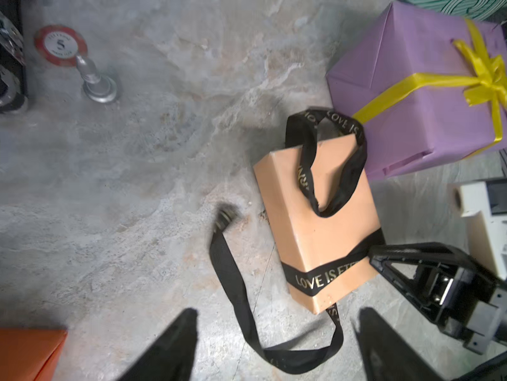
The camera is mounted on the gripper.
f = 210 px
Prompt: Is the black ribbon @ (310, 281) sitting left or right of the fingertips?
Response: right

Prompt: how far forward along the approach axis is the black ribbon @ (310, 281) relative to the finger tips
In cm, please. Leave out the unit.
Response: 9.9

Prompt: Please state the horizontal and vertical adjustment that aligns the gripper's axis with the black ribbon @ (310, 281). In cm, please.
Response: right: 3.4, then down: 8.8

